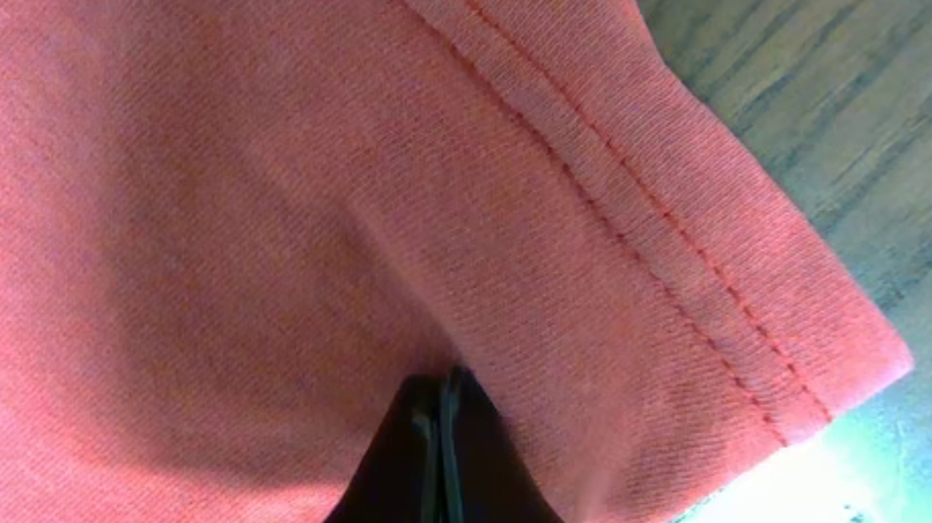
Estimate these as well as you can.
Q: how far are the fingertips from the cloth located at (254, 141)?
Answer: 1.9 inches
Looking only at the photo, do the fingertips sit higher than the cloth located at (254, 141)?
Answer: no
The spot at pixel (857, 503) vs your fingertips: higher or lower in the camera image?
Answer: lower
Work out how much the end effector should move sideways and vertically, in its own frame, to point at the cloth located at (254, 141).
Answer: left: 1.0 inches, then up: 1.5 inches
